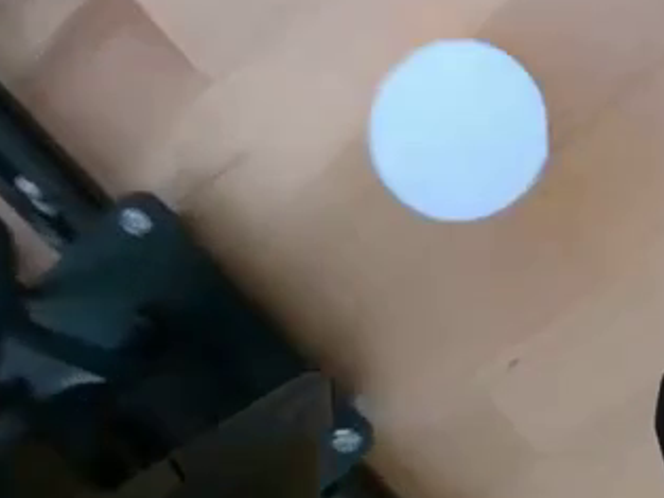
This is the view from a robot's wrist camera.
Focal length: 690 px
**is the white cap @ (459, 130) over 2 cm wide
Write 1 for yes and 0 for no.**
1

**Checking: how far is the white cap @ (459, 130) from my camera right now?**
17 cm

